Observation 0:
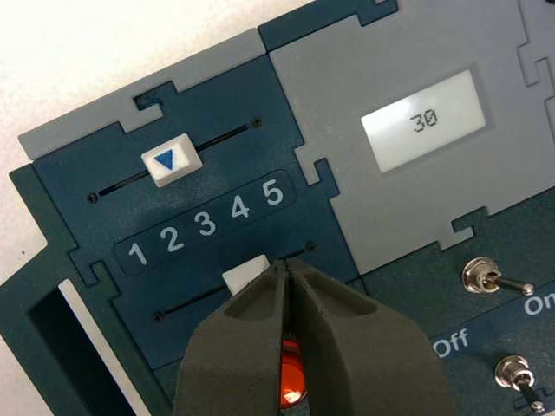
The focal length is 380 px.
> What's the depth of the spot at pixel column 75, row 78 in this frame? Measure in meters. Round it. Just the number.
0.15
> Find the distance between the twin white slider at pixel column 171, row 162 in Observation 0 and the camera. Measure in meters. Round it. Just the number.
0.13
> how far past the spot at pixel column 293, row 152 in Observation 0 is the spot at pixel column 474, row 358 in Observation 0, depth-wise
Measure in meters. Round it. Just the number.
0.03
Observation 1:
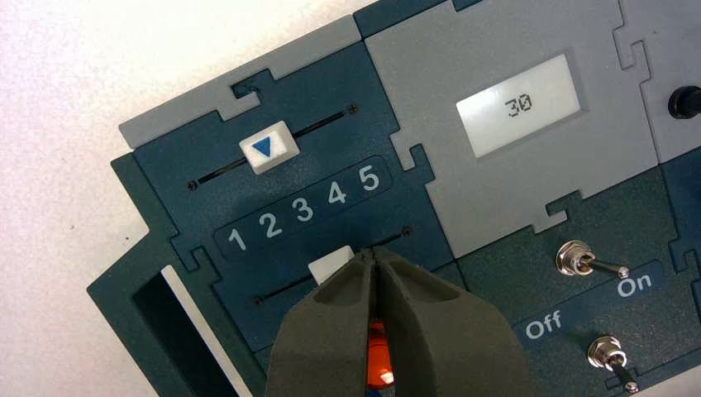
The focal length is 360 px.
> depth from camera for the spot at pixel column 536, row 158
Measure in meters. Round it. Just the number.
0.15
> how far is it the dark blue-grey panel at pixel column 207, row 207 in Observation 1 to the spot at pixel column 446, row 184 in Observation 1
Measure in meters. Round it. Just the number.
0.10
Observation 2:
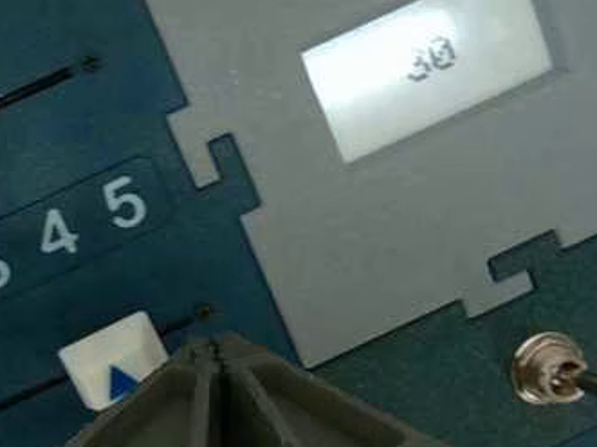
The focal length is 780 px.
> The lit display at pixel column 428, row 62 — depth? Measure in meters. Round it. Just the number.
0.17
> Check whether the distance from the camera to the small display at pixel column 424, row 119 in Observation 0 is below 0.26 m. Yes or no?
yes
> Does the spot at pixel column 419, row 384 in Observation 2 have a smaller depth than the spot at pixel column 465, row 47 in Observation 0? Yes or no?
no
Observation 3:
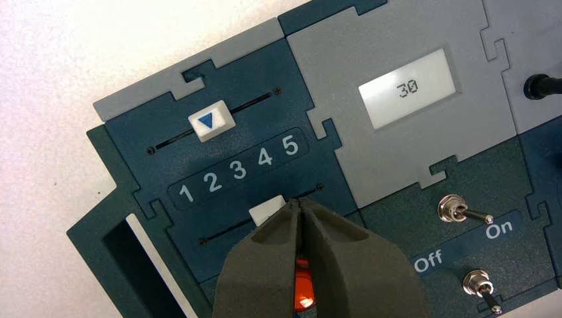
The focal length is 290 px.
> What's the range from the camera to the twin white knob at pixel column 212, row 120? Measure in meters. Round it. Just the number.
0.13
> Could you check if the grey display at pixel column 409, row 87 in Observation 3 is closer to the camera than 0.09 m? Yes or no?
no
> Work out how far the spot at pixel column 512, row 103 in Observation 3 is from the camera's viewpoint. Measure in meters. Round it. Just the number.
0.16
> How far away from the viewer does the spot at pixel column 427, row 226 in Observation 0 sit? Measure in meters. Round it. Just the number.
0.16
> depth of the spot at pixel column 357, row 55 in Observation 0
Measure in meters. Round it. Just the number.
0.15
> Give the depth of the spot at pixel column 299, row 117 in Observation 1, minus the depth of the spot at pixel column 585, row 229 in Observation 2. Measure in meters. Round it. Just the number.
-0.04
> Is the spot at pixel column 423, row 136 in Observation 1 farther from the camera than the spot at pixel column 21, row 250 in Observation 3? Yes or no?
no
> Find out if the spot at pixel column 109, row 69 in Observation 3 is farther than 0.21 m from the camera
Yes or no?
no
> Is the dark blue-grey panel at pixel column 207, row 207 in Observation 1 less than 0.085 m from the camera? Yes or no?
no
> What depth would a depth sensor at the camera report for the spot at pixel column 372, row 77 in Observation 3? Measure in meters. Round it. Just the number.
0.15
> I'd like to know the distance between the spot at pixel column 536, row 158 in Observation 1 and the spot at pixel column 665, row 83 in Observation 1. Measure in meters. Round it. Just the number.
0.06
